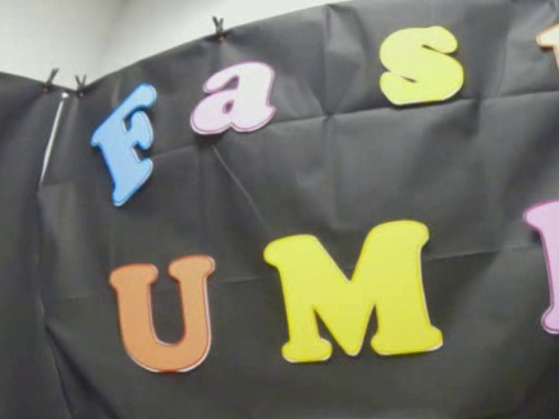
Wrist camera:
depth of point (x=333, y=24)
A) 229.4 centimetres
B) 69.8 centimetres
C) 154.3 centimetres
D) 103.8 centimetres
D
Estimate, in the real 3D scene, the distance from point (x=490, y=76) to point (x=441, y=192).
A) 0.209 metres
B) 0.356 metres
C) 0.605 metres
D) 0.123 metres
B
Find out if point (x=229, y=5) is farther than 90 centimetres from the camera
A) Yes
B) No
A
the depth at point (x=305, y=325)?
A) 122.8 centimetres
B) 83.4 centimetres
B
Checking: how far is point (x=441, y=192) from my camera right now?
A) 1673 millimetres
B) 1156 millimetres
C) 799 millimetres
C
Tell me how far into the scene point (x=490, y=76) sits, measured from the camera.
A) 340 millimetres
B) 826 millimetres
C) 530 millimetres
B
